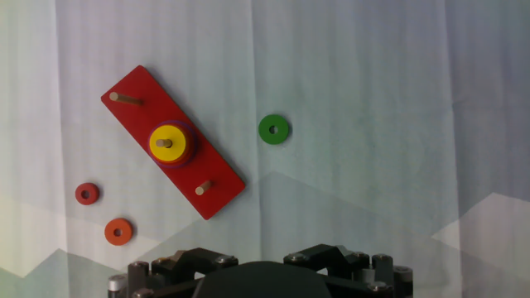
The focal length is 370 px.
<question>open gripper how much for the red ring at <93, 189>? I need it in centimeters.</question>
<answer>2.5 cm</answer>
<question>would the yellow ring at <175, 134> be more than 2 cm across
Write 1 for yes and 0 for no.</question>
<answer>1</answer>
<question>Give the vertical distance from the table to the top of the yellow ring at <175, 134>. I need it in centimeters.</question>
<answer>4.2 cm</answer>
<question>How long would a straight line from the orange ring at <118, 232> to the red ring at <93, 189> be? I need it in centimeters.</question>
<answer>5.5 cm</answer>
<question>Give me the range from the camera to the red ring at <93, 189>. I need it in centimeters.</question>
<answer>41.3 cm</answer>
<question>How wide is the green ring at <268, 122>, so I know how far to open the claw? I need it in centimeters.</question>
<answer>3.3 cm</answer>
